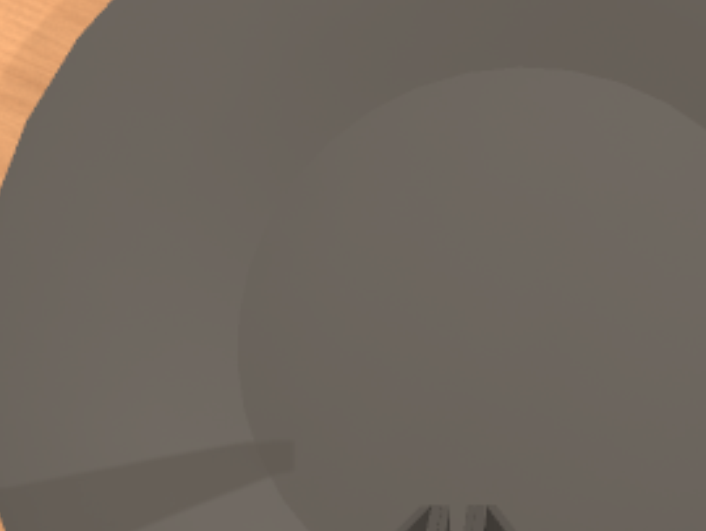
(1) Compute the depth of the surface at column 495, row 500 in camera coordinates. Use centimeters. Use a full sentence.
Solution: Along the camera's viewing axis, the surface at column 495, row 500 is 21 cm out.
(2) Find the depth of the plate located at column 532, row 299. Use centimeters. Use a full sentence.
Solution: The depth of the plate located at column 532, row 299 is 20 cm.
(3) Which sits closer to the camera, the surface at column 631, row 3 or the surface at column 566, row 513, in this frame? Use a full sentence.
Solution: The surface at column 631, row 3 and the surface at column 566, row 513 differ in depth, and the closer of them is the surface at column 631, row 3.
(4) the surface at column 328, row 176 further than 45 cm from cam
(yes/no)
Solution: No
